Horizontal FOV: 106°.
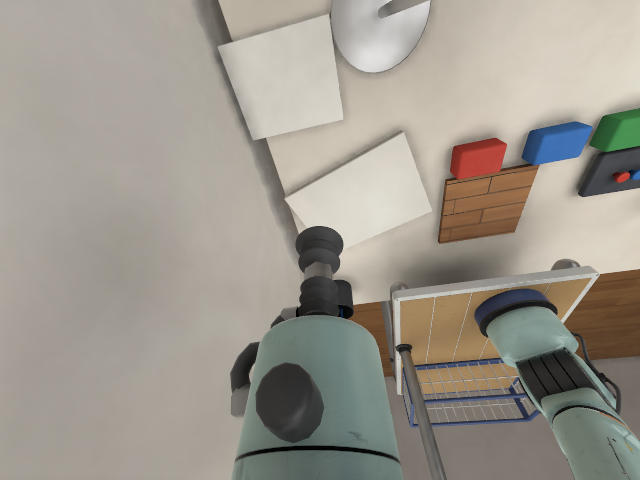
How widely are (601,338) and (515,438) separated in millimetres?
1428

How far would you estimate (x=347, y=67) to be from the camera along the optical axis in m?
0.490

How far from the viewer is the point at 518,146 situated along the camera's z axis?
1.933ft

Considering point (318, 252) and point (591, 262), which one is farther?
point (591, 262)

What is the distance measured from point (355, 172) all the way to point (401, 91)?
194 millimetres

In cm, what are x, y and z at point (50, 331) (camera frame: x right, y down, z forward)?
(-18.0, 6.1, 16.1)

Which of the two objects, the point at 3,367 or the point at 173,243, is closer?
the point at 3,367

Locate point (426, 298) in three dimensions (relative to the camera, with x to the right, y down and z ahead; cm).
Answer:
(27.2, 15.0, 61.5)

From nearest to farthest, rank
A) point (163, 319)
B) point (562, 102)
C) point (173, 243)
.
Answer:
point (163, 319)
point (173, 243)
point (562, 102)

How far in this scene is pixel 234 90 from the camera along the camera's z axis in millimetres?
510

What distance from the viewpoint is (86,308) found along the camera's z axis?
18.4 centimetres

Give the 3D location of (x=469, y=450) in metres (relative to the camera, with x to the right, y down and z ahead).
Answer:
(1.593, 2.243, 2.567)

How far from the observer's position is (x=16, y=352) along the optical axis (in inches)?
5.67

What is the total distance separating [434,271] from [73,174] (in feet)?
3.045

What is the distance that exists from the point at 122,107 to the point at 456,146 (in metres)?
0.632

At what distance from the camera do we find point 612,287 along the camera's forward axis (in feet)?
6.802

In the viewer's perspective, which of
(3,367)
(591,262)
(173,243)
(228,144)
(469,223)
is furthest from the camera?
(591,262)

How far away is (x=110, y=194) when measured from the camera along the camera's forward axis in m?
0.217

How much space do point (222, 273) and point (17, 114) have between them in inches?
10.14

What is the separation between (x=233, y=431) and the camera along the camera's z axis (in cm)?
33.7

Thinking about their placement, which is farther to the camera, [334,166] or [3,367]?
[334,166]

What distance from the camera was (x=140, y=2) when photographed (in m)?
0.294

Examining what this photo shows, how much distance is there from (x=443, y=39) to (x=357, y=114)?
0.200 meters
